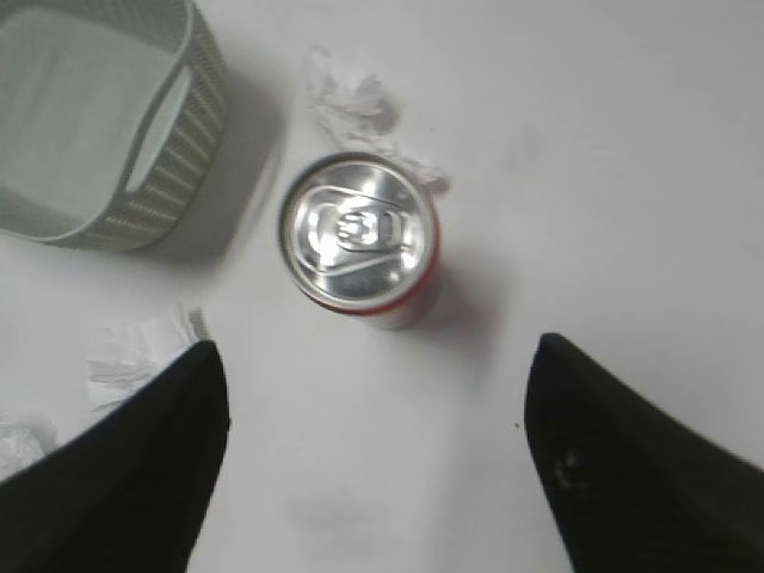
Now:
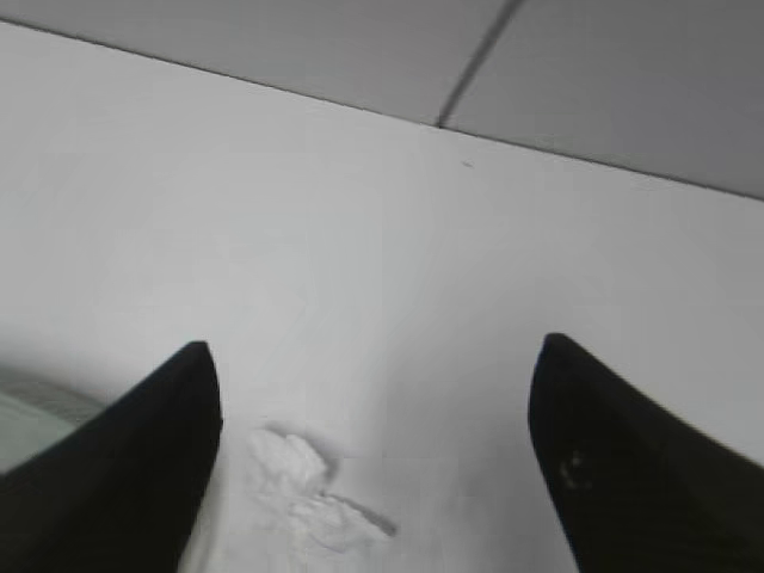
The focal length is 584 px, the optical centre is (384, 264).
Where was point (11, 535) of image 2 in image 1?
on the gripper
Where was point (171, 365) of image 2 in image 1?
on the gripper
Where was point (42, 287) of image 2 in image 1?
out of view
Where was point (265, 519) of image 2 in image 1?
[324, 146]
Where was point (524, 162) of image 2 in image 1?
out of view
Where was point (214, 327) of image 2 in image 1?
out of view
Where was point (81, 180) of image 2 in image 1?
out of view
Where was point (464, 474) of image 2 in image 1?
[526, 117]
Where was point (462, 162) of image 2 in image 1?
out of view
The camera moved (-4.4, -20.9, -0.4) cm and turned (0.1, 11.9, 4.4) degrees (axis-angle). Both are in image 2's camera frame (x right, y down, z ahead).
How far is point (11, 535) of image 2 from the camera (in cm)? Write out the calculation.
In image 1: it moves with the camera, so can't triangulate
Depth by eye ≈ 6.1 cm
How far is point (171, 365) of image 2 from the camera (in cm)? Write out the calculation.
In image 1: it moves with the camera, so can't triangulate
Depth by eye ≈ 10.5 cm
